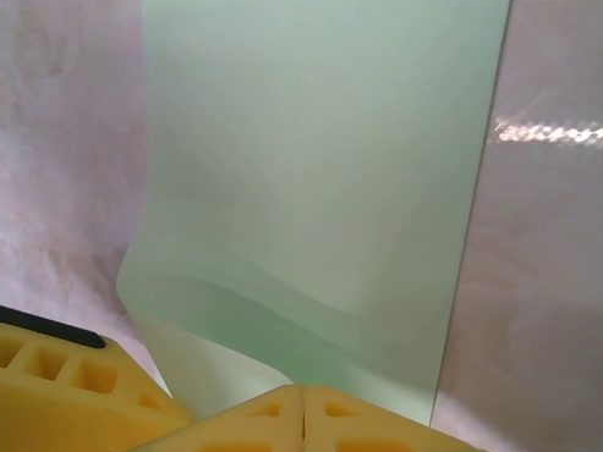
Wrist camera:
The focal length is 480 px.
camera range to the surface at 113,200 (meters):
0.16
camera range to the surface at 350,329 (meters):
0.11
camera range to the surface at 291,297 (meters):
0.11
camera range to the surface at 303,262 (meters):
0.11
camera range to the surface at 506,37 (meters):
0.07
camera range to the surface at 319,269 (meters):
0.11
